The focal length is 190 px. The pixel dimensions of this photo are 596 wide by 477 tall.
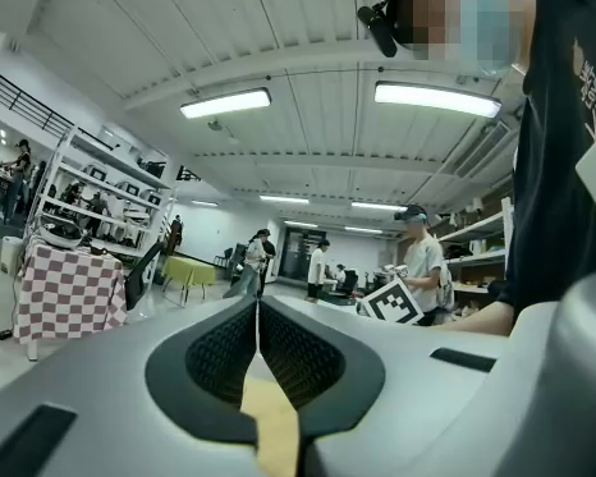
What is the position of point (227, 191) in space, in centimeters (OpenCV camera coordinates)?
(-192.0, -127.3, 488.6)

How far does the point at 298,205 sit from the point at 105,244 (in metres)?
4.480

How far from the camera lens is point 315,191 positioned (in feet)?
16.468

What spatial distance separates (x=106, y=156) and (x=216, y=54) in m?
2.086

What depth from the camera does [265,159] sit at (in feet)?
11.441

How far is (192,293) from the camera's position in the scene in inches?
139.12

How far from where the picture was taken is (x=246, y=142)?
3.125 metres

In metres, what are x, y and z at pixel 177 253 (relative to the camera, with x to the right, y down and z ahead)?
(-3.682, 0.589, 5.265)

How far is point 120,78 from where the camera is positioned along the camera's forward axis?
1.408m

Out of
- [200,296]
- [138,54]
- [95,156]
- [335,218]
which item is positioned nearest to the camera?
[138,54]

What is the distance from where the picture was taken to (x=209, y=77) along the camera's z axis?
147.6 centimetres

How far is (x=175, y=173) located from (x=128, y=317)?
9.873 ft

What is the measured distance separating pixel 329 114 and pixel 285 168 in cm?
182.5

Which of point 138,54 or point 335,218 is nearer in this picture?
point 138,54

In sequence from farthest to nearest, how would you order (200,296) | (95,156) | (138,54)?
1. (200,296)
2. (95,156)
3. (138,54)

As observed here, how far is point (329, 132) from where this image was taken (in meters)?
2.629

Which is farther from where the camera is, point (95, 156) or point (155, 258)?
point (155, 258)

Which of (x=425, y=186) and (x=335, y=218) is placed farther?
(x=335, y=218)

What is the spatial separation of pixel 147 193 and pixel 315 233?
14.847 feet

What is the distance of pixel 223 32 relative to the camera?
1.096 m

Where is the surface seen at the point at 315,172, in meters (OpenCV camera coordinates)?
(0.391, -1.380, 3.920)

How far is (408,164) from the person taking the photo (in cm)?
296.1

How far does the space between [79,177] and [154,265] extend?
1.885 m
